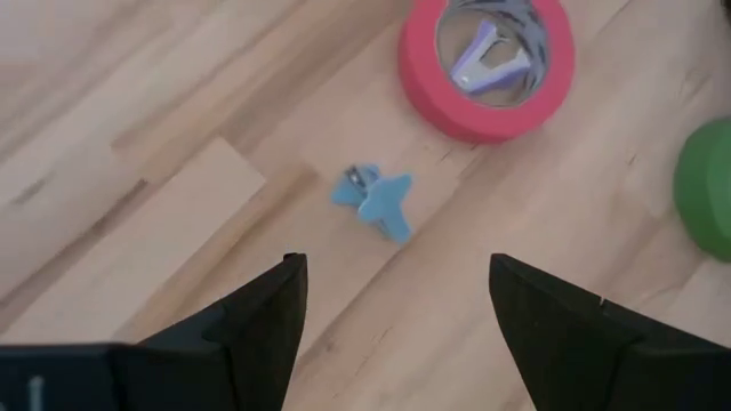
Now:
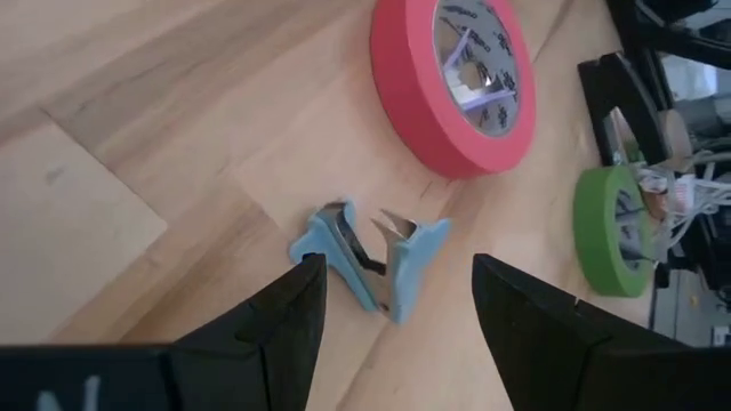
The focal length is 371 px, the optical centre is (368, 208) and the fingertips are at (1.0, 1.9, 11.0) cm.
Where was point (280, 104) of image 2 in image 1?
[331, 109]
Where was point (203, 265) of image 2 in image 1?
[284, 201]
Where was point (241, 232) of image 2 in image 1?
[306, 182]
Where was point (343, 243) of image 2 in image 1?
[359, 192]
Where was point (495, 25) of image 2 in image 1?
[524, 4]
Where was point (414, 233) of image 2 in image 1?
[373, 183]
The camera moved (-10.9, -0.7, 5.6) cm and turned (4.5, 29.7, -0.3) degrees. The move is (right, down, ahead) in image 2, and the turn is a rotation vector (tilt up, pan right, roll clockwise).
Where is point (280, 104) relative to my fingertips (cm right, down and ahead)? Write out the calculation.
Same point in image 1: (331, 109)
Lens distortion: small
Corrected for the turn = (331, 109) rotated by (-4.5, -29.7, 0.3) degrees = (108, 122)
Shift in x = 108 − 280 = -172 px
Pixels from centre = 108 − 368 = -260 px
Depth = (focal length × move right − pixels from centre × move ahead) / shift = (371 × (-10.9) − (-260) × 5.6) / (-172) = (-4043.9 − (-1456)) / (-172) = -2587.9 / (-172) = 15.0 cm
Right of the camera = (x − centre x) × depth / focal length = (280 − 368) × 15.0 / 371 = -3.6 cm
Down from the camera = (y − centre y) × depth / focal length = (104 − 208) × 15.0 / 371 = -4.2 cm
Offset = (right, down, depth) − fingertips = (-3.6, -4.2, 15.0) − (1.0, 1.9, 11.0) = (-4.6, -6.1, 4.0) cm
Would the fingertips close on that exact spot? no
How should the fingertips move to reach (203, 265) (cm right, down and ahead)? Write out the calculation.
Same point in image 1: (284, 201)
Lens distortion: small
Corrected for the turn = (284, 201) rotated by (-4.5, -29.7, 0.3) degrees = (28, 232)
Shift in x = 28 − 203 = -175 px
Pixels from centre = 28 − 368 = -340 px
Depth = (focal length × move right − pixels from centre × move ahead) / shift = (371 × (-10.9) − (-340) × 5.6) / (-175) = (-4043.9 − (-1904)) / (-175) = -2139.9 / (-175) = 12.2 cm
Right of the camera = (x − centre x) × depth / focal length = (203 − 368) × 12.2 / 371 = -5.4 cm
Down from the camera = (y − centre y) × depth / focal length = (265 − 208) × 12.2 / 371 = 1.9 cm
Offset = (right, down, depth) − fingertips = (-5.4, 1.9, 12.2) − (1.0, 1.9, 11.0) = (-6.4, 0.0, 1.2) cm
Would the fingertips close on that exact spot? no
